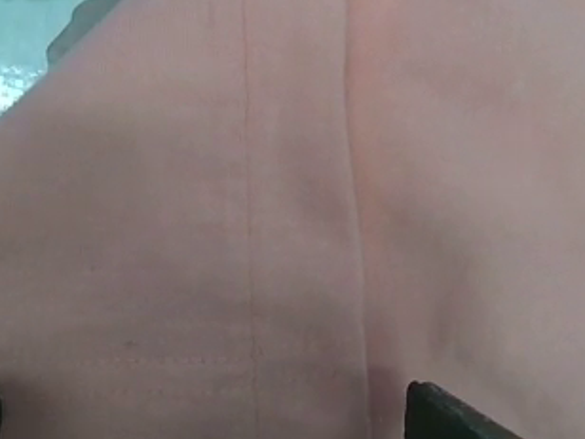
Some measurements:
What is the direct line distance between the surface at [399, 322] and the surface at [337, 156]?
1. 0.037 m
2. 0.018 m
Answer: 1
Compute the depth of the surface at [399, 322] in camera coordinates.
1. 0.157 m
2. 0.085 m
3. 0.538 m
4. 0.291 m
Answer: 1
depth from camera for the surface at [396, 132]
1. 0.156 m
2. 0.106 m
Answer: 1
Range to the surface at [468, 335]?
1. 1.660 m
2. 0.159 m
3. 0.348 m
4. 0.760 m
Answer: 2
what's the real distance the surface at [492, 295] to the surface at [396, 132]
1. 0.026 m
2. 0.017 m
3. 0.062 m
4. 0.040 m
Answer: 4
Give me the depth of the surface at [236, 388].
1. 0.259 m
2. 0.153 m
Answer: 2
